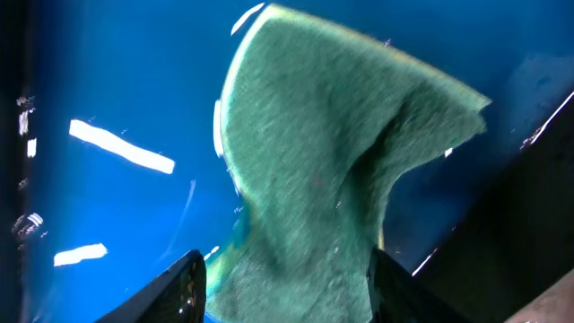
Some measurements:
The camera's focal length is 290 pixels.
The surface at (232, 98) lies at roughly 77 millimetres from the camera.
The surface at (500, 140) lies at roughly 108 millimetres from the camera.
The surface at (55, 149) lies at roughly 109 millimetres from the camera.
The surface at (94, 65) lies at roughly 95 millimetres from the camera.
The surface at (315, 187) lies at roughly 85 millimetres from the camera.
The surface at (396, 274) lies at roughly 74 millimetres from the camera.
